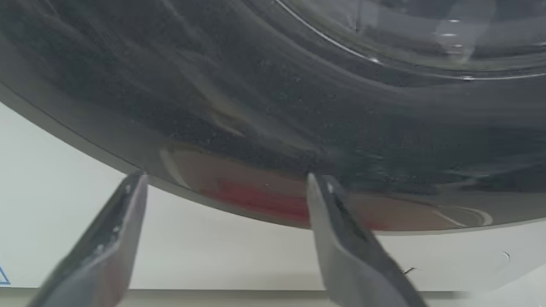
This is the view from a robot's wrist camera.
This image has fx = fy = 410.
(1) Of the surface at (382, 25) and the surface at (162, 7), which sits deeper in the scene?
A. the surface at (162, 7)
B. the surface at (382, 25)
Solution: B
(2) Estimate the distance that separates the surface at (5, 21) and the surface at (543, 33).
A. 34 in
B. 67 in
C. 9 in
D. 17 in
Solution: C
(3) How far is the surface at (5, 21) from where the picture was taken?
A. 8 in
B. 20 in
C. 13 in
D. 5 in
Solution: D
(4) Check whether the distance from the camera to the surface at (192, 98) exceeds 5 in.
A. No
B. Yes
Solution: B
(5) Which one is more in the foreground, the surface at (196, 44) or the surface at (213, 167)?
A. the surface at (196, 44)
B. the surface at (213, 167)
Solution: A
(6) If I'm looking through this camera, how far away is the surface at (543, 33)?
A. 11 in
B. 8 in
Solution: B
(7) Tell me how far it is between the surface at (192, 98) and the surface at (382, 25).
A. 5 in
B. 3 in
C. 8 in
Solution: B
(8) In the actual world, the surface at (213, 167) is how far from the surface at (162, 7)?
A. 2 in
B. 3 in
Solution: B
